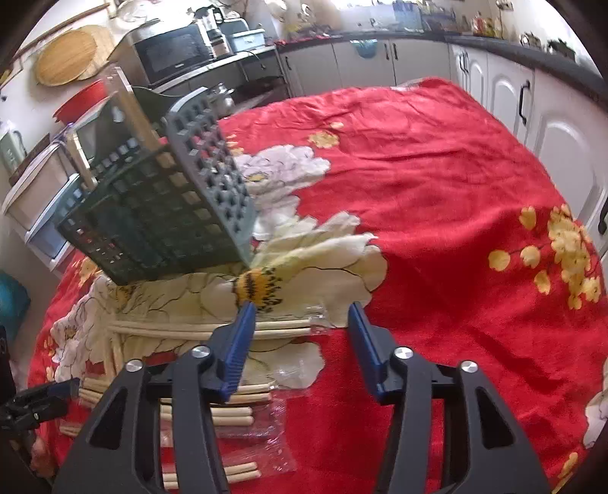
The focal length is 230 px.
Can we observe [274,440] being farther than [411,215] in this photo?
No

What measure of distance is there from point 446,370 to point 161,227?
0.583 ft

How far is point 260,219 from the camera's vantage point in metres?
0.197

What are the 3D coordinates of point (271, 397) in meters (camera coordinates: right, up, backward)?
(-0.016, -0.078, -0.105)

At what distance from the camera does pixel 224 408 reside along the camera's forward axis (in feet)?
0.338

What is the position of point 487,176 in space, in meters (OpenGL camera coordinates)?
(0.164, 0.065, -0.151)

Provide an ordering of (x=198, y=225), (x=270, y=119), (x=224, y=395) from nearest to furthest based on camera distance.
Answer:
(x=224, y=395)
(x=198, y=225)
(x=270, y=119)

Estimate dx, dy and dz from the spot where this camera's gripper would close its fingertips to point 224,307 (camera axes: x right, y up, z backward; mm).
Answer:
(-51, 0, -11)

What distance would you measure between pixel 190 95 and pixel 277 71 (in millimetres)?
1839

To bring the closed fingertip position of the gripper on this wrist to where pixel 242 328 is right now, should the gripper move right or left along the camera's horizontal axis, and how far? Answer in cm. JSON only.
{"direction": "left", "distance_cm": 2.7}

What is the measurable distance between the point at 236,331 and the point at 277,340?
0.134ft

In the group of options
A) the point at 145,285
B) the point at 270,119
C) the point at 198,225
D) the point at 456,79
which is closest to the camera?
the point at 198,225

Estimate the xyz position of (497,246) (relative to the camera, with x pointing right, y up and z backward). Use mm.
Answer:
(128, 3, -114)

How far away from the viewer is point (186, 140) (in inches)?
4.15

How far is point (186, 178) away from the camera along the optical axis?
0.109 metres

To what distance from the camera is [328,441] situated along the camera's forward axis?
8.3cm

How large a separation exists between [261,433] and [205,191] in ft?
0.443

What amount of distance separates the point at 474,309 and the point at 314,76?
186.0 centimetres

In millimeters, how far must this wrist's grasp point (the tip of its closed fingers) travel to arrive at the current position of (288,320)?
10

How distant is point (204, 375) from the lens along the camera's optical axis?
68mm

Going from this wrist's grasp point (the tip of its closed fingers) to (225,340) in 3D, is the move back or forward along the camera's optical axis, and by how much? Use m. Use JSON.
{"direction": "back", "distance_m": 0.044}

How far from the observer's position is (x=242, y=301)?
0.139 m

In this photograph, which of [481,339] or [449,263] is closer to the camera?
[481,339]

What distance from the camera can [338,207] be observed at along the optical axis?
0.566 feet

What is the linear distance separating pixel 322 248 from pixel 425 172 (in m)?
0.119

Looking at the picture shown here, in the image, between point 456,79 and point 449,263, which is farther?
point 456,79

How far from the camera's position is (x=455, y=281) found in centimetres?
11.3
